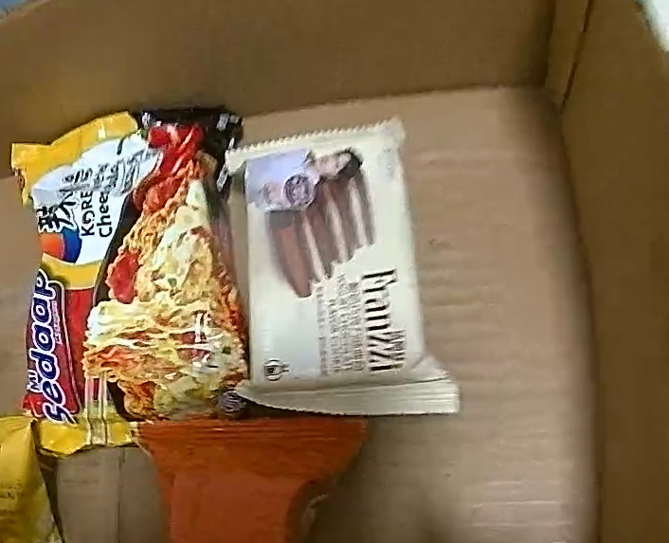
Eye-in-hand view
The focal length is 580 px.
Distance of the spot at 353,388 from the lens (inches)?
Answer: ~8.8 inches
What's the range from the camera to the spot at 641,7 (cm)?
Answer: ~16.2 centimetres
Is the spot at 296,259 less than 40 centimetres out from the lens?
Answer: yes
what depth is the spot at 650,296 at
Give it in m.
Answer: ~0.186 metres
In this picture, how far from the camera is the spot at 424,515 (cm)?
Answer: ~22.0 centimetres
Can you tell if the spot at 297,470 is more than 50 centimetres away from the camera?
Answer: no
